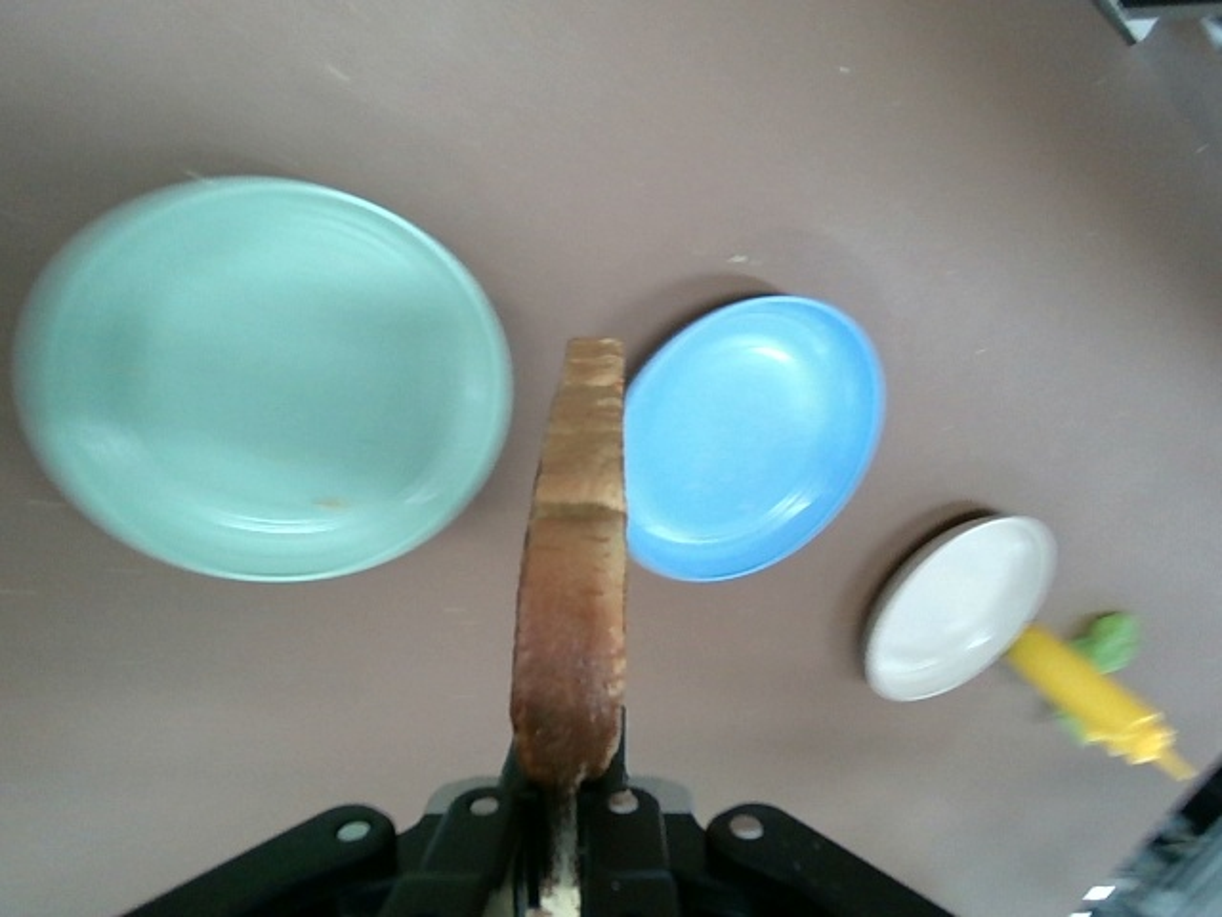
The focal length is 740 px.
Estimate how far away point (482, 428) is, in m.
0.398
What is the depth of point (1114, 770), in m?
1.056
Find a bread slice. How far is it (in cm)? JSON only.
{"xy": [573, 554], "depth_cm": 12.3}
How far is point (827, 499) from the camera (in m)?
0.524
